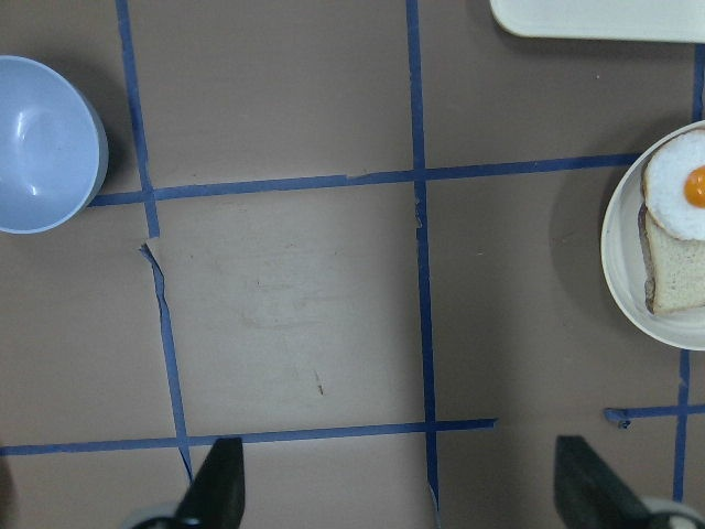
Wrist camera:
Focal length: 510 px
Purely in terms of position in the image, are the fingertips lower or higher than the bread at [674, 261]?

lower

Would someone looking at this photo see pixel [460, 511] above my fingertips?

no

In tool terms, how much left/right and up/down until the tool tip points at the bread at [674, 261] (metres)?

right 0.261; up 0.030

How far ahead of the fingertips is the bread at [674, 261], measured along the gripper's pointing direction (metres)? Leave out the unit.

0.287

